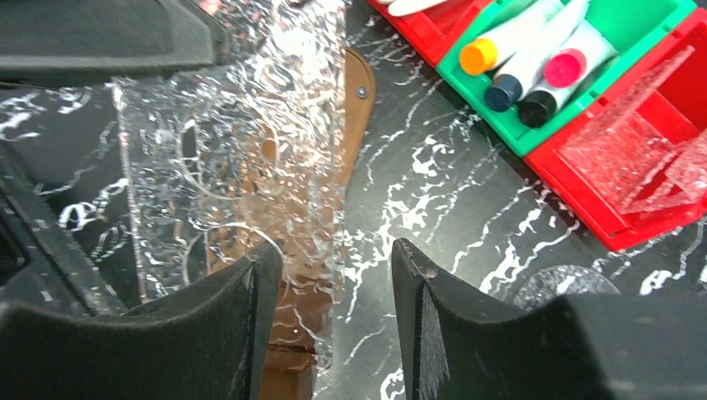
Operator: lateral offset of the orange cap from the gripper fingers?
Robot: 118 mm to the right
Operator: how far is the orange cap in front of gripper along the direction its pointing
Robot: Approximately 211 mm
